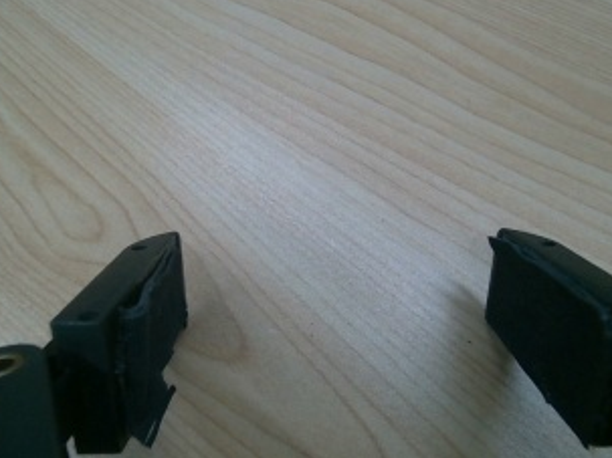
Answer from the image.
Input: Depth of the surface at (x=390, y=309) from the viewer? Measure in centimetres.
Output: Approx. 10.9 centimetres
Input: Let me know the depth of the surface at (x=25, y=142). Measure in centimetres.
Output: Approx. 13.1 centimetres
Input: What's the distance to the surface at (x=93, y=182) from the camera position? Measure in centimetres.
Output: Approx. 12.5 centimetres
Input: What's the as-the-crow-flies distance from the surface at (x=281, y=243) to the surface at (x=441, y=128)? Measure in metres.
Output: Approx. 0.063 metres
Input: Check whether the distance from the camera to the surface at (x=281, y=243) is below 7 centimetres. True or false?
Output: False
